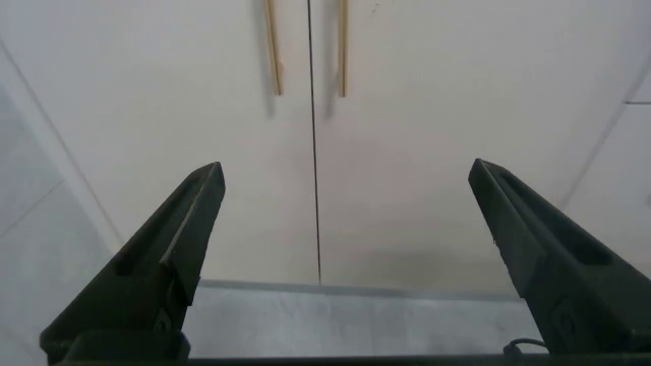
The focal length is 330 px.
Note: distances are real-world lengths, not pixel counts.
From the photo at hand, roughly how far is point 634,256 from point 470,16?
2.092 feet

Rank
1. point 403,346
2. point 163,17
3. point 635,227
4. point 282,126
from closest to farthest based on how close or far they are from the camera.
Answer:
point 163,17 < point 282,126 < point 635,227 < point 403,346

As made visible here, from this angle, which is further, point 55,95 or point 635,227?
point 635,227

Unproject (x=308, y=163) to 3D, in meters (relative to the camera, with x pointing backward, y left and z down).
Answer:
(-0.537, 0.026, -0.040)

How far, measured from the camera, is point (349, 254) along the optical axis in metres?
0.690

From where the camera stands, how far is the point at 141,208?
609mm

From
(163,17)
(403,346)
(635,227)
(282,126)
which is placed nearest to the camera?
(163,17)

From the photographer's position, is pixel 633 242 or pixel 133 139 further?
pixel 633 242

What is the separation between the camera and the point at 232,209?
2.001 ft

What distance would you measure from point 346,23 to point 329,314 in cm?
68.3

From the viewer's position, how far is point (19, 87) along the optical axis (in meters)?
0.458

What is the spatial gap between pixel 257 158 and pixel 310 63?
17.7 cm

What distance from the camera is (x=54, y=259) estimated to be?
1.844 ft

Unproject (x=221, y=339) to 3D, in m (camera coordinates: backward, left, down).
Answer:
(-0.781, 0.247, 0.362)

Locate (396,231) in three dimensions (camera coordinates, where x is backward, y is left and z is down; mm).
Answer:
(-635, -138, 84)

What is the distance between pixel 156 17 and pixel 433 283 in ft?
2.340

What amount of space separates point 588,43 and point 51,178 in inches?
32.17

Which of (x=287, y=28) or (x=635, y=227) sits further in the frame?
(x=635, y=227)

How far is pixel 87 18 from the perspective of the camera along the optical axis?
398 mm

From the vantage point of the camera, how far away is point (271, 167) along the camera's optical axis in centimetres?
54.3

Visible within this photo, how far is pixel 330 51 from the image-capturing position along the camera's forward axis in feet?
1.372

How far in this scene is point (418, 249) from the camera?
26.37 inches

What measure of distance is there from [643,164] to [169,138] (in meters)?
0.753
